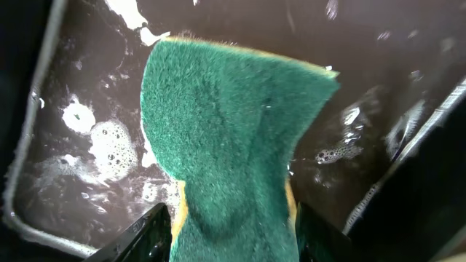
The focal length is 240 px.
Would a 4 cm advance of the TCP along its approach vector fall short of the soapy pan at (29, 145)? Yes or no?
no

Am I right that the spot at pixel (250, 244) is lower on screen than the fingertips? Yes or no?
yes

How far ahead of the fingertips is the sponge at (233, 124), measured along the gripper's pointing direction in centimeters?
1.9 cm

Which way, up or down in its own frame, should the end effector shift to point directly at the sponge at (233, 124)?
up

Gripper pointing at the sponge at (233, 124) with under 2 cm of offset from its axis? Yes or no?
no

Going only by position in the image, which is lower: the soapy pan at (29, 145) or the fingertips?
the fingertips

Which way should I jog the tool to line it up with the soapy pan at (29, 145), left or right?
left

